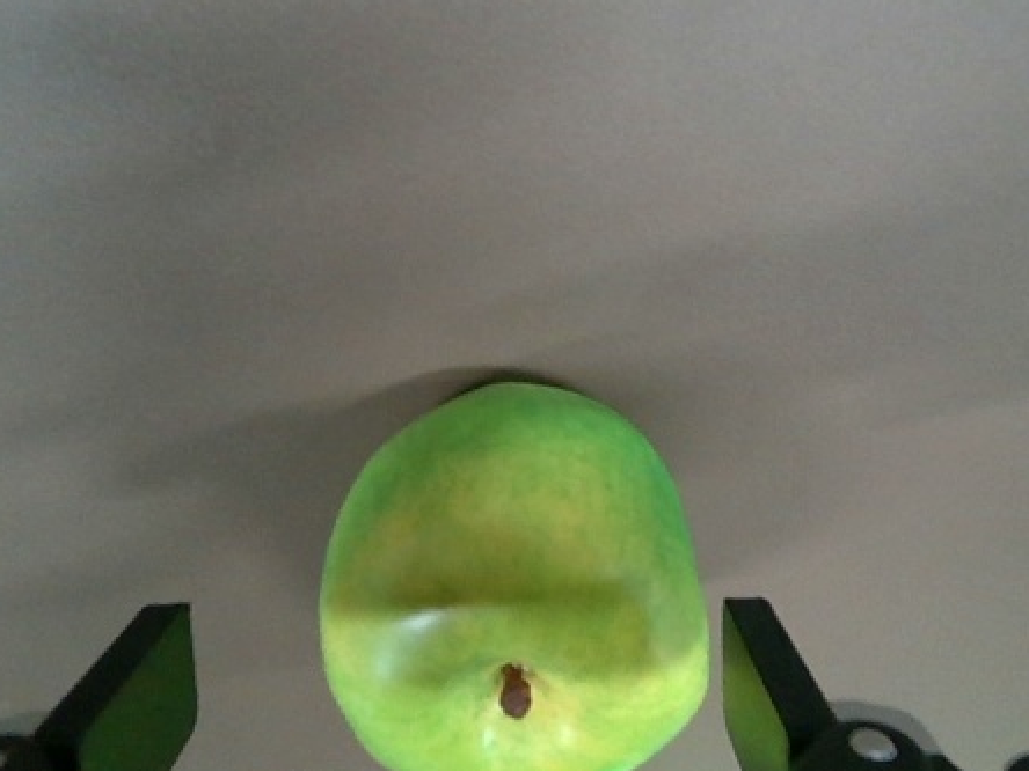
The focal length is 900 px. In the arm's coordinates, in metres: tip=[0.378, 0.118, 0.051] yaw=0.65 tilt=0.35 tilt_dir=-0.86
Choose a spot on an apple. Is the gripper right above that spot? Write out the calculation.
Apple: pixel (513, 621)
Spot straight below the gripper: (458, 616)
Offset right in the picture ≈ 0.010 m
Offset up in the picture ≈ 0.006 m
Picture right, in the arm's axes = (cos(yaw), sin(yaw)) = (cos(0.65), sin(0.65)) = (0.796, 0.605)
Picture up, in the arm's axes = (-sin(yaw), cos(yaw)) = (-0.605, 0.796)
Move = offset right * picture right + offset up * picture up = 0.010 * (0.796, 0.605) + 0.006 * (-0.605, 0.796) = (0.004, 0.011) m
Target = tip + move = (0.378, 0.118) + (0.004, 0.011) = (0.382, 0.129) m
Length of the move = sqrt(0.004^2 + 0.011^2) = 0.012 m
Lined up (within 0.02 m)? 0.012 < 0.02, so yes
